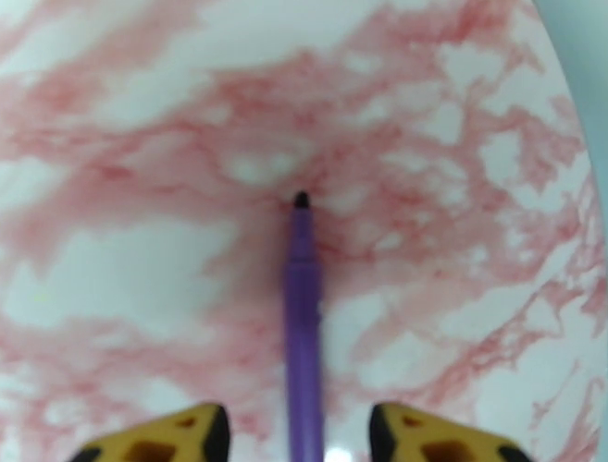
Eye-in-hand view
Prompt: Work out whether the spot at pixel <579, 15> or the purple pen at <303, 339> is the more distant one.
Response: The spot at pixel <579, 15>

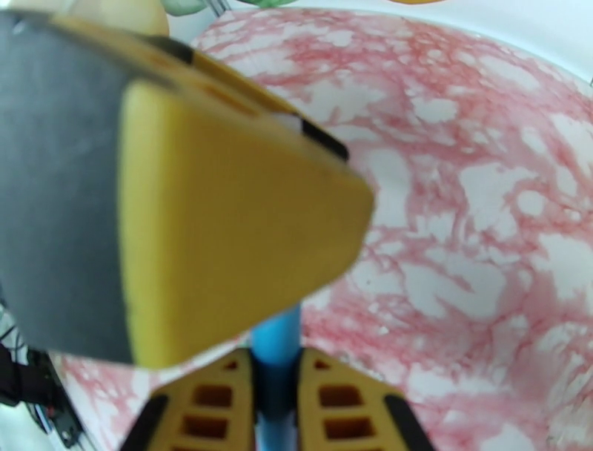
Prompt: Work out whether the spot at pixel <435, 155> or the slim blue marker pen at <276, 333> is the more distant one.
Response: The spot at pixel <435, 155>

